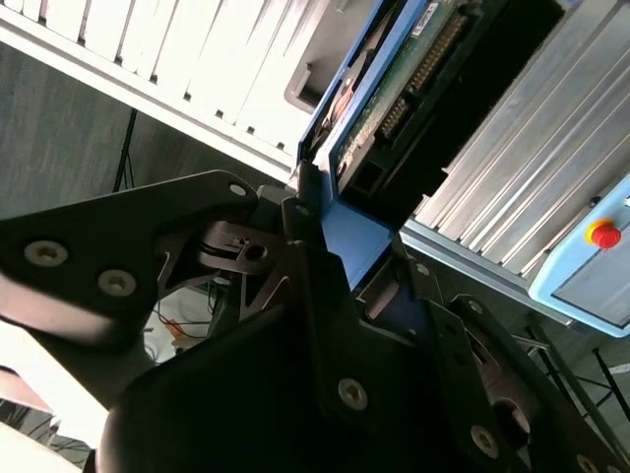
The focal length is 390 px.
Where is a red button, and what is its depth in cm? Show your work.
Position in the image: (602, 236)
Endpoints: (594, 222), (611, 247)
Size in pixels = sqrt((611 - 594)**2 + (247 - 222)**2) = 30 px
True size ~ 3.6 cm
Depth = focal length * true size / size in pixels = 390 * 3.6 / 30 = 46.8 cm
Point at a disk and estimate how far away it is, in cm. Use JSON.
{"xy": [389, 94], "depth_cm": 12.3}
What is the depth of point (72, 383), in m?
0.063
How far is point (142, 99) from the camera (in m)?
0.436
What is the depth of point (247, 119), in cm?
45.2
